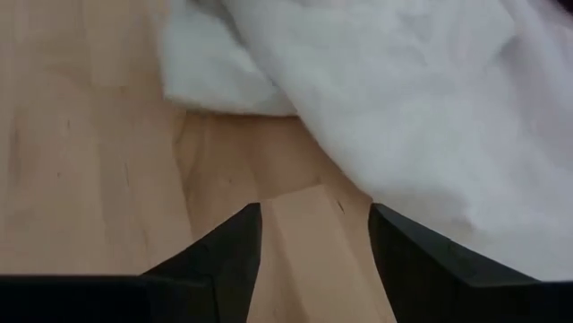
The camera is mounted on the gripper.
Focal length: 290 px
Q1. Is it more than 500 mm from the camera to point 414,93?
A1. no

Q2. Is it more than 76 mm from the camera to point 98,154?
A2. yes

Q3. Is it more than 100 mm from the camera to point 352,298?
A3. yes

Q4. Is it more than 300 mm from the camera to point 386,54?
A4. no

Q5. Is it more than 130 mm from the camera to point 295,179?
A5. yes

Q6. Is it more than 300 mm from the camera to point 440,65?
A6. no

